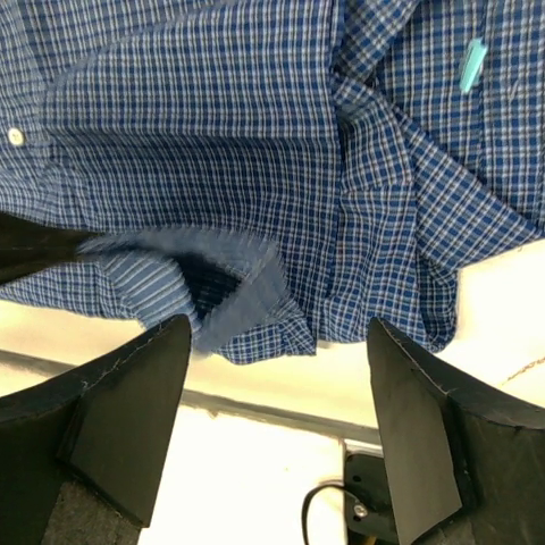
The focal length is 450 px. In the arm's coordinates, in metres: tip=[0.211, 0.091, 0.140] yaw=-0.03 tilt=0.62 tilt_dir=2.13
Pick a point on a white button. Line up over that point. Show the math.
White button: at (15, 135)
Going straight down, the gripper lands at: (359, 235)
Offset right in the picture ≈ -0.252 m
Offset up in the picture ≈ 0.046 m
Picture right, in the arm's axes = (cos(yaw), sin(yaw)) = (cos(-0.03), sin(-0.03)) = (1.000, -0.030)
Picture up, in the arm's axes = (-sin(yaw), cos(yaw)) = (0.030, 1.000)
Move = offset right × picture right + offset up × picture up = -0.252 × (1.000, -0.030) + 0.046 × (0.030, 1.000) = (-0.251, 0.054) m
Target = tip + move = (0.211, 0.091) + (-0.251, 0.054) = (-0.040, 0.145) m
Length of the move = √((-0.251)² + 0.054²) = 0.257 m
Lined up to begin with (within 0.02 m)? 0.257 ≥ 0.02, so no
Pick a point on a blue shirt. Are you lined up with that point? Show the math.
Blue shirt: at (300, 144)
Going straight down, the gripper lands at: (359, 235)
Offset right in the picture ≈ -0.032 m
Offset up in the picture ≈ 0.048 m
Picture right, in the arm's axes = (cos(yaw), sin(yaw)) = (cos(-0.03), sin(-0.03)) = (1.000, -0.030)
Picture up, in the arm's axes = (-sin(yaw), cos(yaw)) = (0.030, 1.000)
Move = offset right × picture right + offset up × picture up = -0.032 × (1.000, -0.030) + 0.048 × (0.030, 1.000) = (-0.031, 0.049) m
Target = tip + move = (0.211, 0.091) + (-0.031, 0.049) = (0.180, 0.140) m
Length of the move = √((-0.031)² + 0.049²) = 0.058 m
Lined up (within 0.02 m)? 0.058 ≥ 0.02, so no
